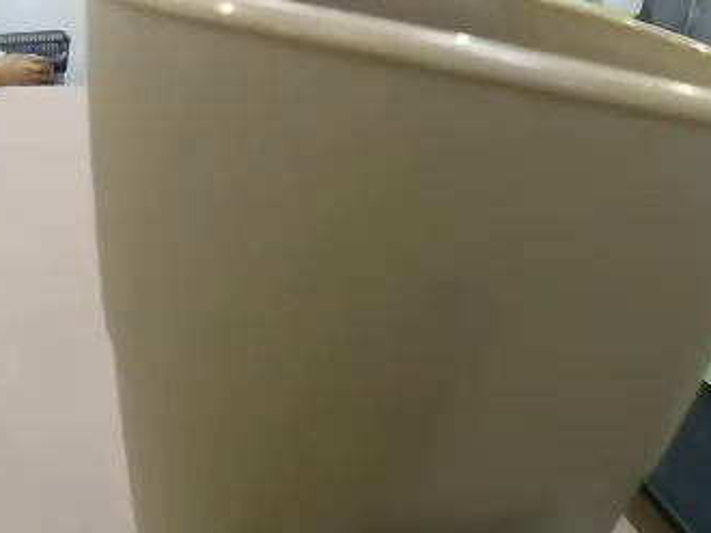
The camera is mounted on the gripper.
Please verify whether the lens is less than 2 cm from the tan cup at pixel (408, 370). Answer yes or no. No
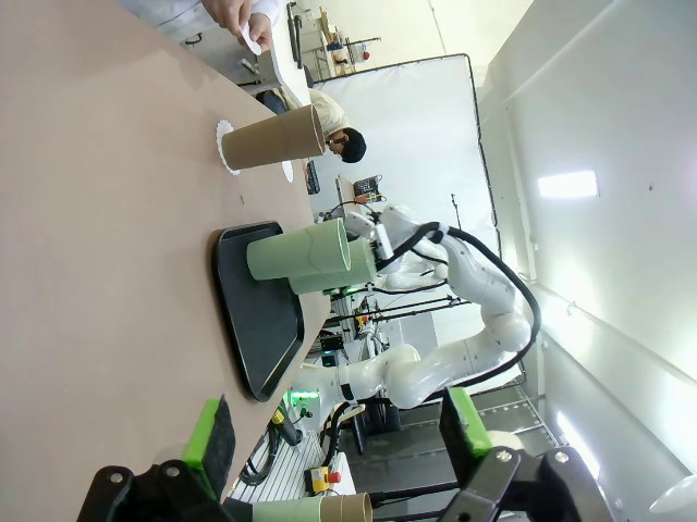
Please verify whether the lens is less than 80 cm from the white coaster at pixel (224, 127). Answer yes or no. Yes
